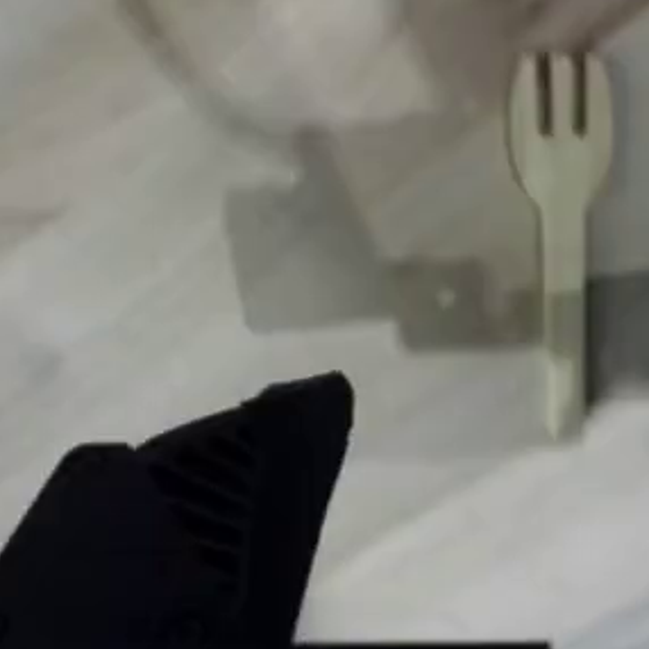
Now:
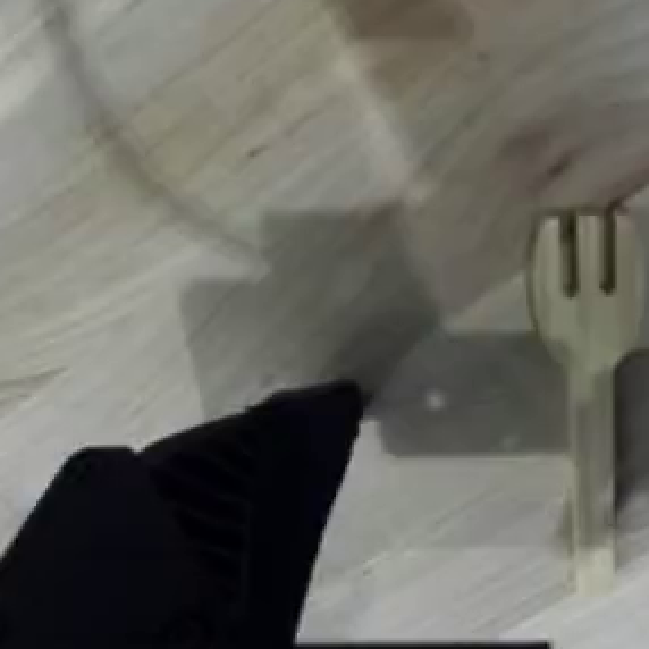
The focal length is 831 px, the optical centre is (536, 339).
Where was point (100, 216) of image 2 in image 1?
[111, 49]
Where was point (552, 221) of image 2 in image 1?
[528, 63]
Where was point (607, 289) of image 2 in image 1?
[578, 131]
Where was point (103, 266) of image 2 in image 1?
[112, 99]
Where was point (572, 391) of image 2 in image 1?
[545, 232]
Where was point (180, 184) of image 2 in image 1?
[186, 19]
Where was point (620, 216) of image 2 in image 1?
[591, 60]
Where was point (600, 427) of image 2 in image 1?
[570, 269]
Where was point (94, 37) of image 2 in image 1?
out of view
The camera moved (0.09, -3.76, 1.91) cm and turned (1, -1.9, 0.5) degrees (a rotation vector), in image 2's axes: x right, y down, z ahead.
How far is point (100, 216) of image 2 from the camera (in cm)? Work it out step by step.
In image 1: (111, 49)
Lens distortion: small
Corrected for the turn = (111, 49) rotated by (-1, 1.9, -0.5) degrees = (145, 73)
Shift in y = 73 − 216 = -143 px
Pixels from centre = 73 − 339 = -266 px
Depth = (focal length × move down − pixels from centre × move ahead) ÷ shift = (831 × (-3.76) − (-266) × 1.91) ÷ (-143) = (-3124.56 − (-508.06)) ÷ (-143) = -2616.5 ÷ (-143) = 18.3 cm
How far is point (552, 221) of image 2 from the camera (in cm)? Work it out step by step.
In image 1: (528, 63)
Lens distortion: small
Corrected for the turn = (528, 63) rotated by (-1, 1.9, -0.5) degrees = (553, 79)
Shift in y = 79 − 221 = -142 px
Pixels from centre = 79 − 339 = -260 px
Depth = (focal length × move down − pixels from centre × move ahead) ÷ shift = (831 × (-3.76) − (-260) × 1.91) ÷ (-142) = (-3124.56 − (-496.6)) ÷ (-142) = -2627.96 ÷ (-142) = 18.5 cm
